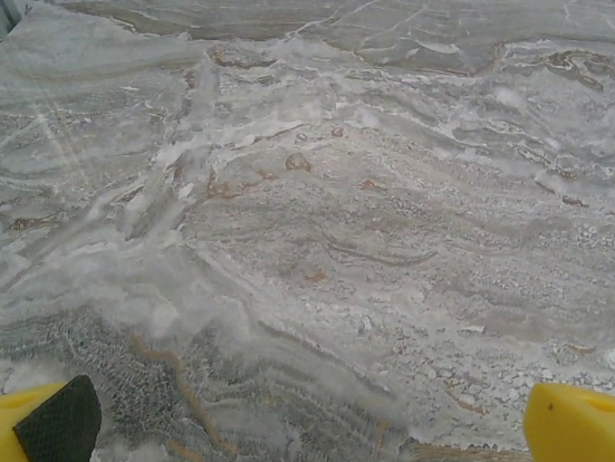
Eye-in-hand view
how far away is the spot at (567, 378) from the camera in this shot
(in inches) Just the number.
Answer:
6.2
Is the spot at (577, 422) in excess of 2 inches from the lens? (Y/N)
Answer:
Y.
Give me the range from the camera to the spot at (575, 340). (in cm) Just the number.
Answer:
16.8
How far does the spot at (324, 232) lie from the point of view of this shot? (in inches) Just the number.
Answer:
8.2
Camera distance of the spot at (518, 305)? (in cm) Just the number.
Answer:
17.9
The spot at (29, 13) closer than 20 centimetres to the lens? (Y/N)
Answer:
N.
